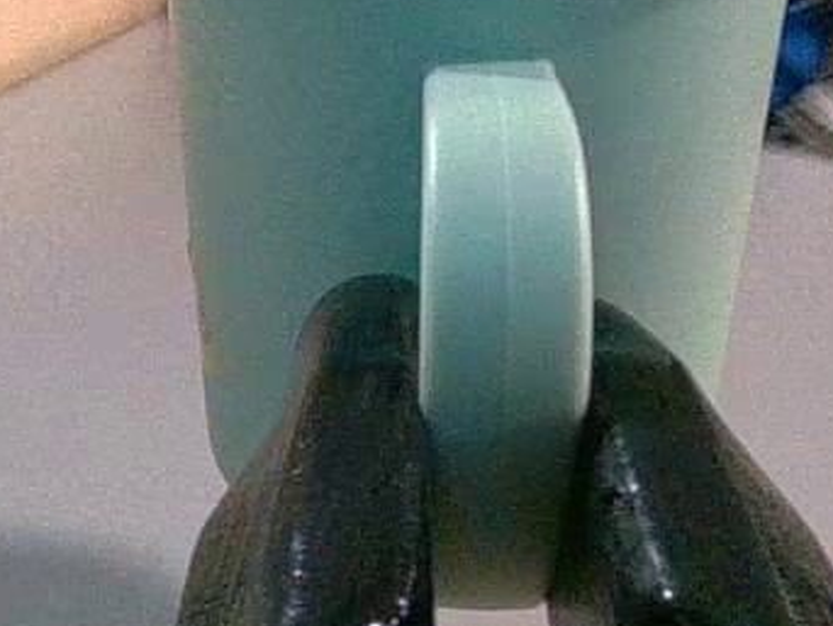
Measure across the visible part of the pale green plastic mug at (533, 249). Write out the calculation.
Physical size ≈ 6.9 cm
Edge pixels: (191, 249), (739, 249)
Apparent size = 739 - 191 = 548 px
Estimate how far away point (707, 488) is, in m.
0.066
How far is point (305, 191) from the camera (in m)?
0.106
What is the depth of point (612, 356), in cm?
8.1
